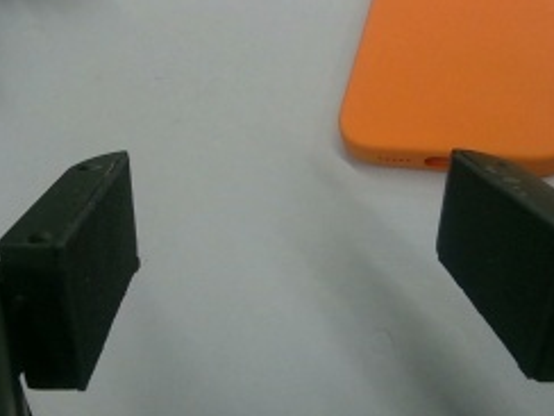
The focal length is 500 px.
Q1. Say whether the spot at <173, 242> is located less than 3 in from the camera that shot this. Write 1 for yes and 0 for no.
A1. 0

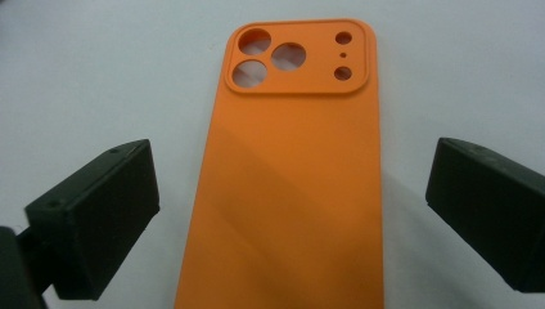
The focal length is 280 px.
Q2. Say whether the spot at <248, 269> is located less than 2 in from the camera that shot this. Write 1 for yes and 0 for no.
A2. 0

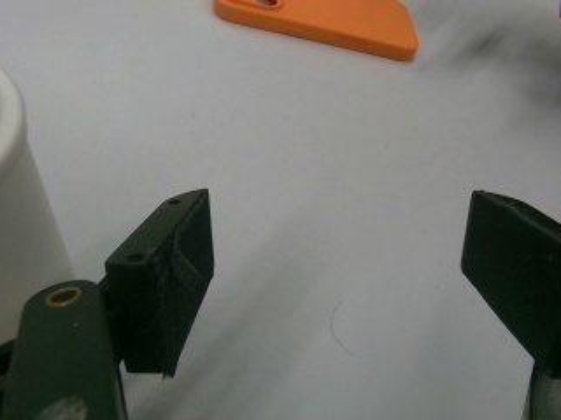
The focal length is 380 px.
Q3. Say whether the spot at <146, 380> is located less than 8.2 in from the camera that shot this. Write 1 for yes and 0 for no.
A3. 1

